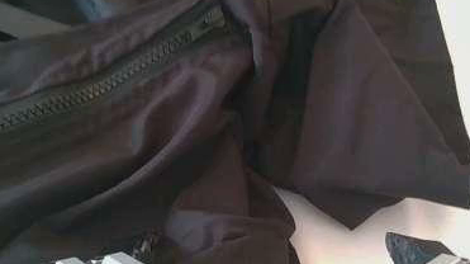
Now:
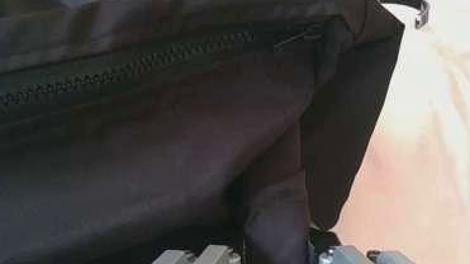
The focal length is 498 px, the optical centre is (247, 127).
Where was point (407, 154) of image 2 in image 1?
out of view
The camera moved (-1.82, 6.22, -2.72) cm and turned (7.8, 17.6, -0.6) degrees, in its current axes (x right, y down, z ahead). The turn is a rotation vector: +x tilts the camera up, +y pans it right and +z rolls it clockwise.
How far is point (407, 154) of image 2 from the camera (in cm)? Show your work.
Match in image 1: out of view, so can't triangulate
Depth by eye ≈ 37.9 cm
